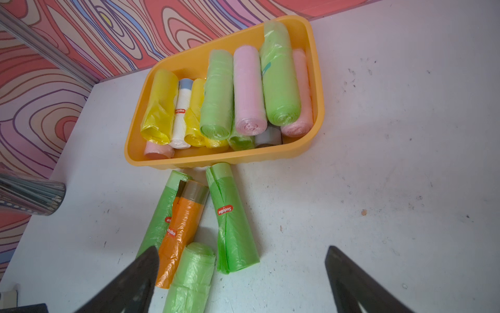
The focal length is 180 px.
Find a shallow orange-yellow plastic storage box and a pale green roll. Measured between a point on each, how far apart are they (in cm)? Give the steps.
Shallow orange-yellow plastic storage box: at (188, 63), depth ~ 40.5 cm
Pale green roll: at (282, 97), depth ~ 23.4 cm
Difference across the image ~ 21.7 cm
Depth difference = 40.5 - 23.4 = 17.1 cm
Straight-line distance = sqrt(difference across the image**2 + depth difference**2) = sqrt(21.7**2 + 17.1**2) = 27.6 cm
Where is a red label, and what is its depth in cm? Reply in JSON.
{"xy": [226, 209], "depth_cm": 25.6}
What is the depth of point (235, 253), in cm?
23.0
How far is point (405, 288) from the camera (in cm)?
19.4
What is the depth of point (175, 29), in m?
0.484
